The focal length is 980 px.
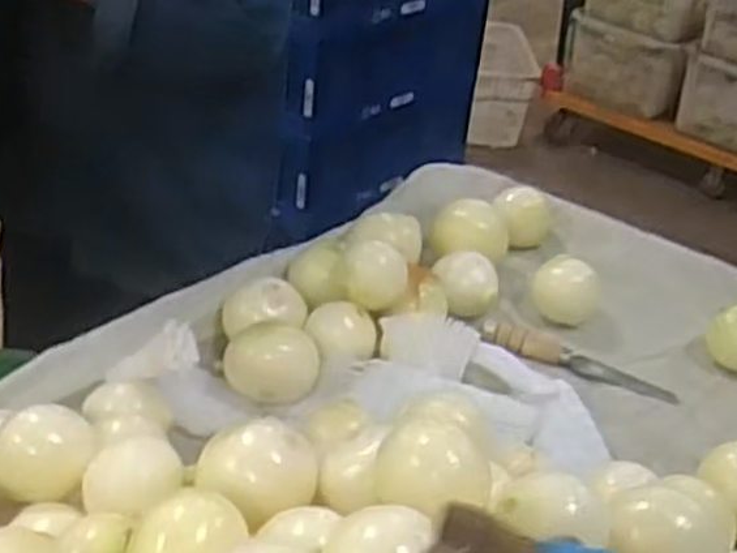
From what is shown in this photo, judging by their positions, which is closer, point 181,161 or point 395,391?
point 395,391

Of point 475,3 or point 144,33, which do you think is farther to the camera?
point 475,3

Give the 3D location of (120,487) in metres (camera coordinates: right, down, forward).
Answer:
(-0.169, 0.144, 0.676)

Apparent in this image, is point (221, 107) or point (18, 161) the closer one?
point (221, 107)

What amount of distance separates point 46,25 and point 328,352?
0.502 meters

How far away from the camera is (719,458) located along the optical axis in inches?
31.82

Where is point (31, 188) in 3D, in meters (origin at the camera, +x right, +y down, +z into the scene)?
(-0.435, -0.114, 1.281)

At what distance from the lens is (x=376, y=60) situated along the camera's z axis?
2200 mm

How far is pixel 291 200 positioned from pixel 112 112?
1.097 m

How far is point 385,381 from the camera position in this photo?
86.1 cm

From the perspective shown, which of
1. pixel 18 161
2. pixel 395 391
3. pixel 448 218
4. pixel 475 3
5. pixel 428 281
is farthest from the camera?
pixel 475 3

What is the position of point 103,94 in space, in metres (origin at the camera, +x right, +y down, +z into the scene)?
(-0.295, -0.203, 1.103)

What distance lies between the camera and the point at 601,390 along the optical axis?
3.154ft

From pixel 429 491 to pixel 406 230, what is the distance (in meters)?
0.532

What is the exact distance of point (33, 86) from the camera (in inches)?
45.46

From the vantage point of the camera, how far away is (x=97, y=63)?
1079mm

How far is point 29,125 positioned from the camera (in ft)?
3.940

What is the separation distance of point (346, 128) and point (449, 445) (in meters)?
1.683

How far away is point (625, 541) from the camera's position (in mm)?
563

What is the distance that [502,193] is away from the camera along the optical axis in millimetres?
1186

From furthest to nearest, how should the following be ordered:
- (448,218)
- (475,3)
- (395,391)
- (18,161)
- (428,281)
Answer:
(475,3)
(18,161)
(448,218)
(428,281)
(395,391)

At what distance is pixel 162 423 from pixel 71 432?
0.103 metres
